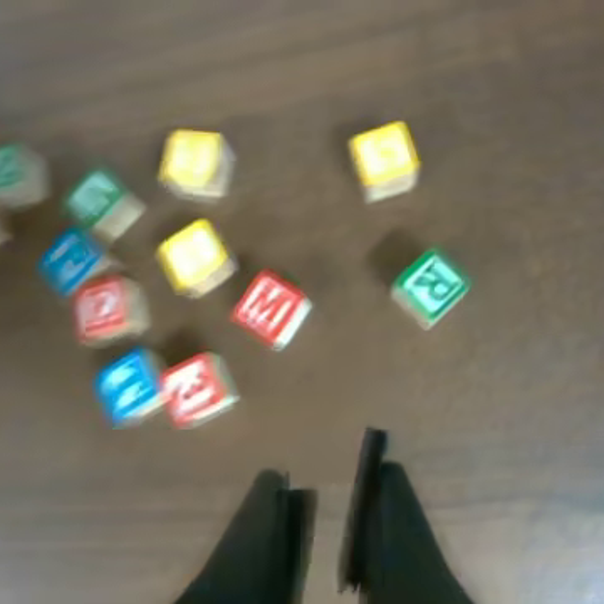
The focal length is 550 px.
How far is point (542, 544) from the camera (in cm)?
29.2
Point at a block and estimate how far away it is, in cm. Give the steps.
Pixel: (432, 284)
Edges: (406, 311), (451, 266)
Apparent size = √((451 − 406)² + (311 − 266)²) = 64 px
True size ≈ 3.5 cm
Depth = focal length × true size / apparent size = 550 × 3.5 / 64 = 30.1 cm
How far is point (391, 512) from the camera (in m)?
0.072
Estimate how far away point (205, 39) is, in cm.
38.5
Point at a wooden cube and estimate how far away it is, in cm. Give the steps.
Pixel: (202, 395)
Edges: (185, 363), (210, 417)
Apparent size = √((210 − 185)² + (417 − 363)²) = 60 px
True size ≈ 3.5 cm
Depth = focal length × true size / apparent size = 550 × 3.5 / 60 = 32.1 cm
